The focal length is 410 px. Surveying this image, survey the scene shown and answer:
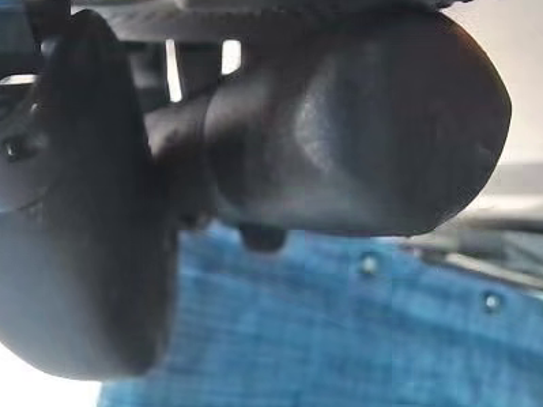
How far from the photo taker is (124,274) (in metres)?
0.07

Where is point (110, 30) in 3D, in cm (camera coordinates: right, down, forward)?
(-2.6, -2.8, 6.3)

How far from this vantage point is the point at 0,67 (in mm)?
52

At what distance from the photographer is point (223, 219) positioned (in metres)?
0.09

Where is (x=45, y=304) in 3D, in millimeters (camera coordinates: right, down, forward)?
(-38, 17, 66)

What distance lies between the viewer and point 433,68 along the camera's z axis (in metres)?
0.06

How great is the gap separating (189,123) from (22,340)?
51 millimetres

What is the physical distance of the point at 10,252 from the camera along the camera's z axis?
2.29 inches

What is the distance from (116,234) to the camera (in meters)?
0.07

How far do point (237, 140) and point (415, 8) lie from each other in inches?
1.30

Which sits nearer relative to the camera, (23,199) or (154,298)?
(23,199)

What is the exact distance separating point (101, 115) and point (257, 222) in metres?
0.04

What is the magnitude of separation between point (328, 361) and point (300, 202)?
6.44 inches

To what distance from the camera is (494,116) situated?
0.07 metres

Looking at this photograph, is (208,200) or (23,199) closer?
(23,199)

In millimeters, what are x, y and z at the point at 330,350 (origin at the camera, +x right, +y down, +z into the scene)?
(27, 71, 210)

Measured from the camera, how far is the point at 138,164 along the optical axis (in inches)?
2.75

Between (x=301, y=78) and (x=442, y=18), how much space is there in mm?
23

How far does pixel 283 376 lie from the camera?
19.5 centimetres
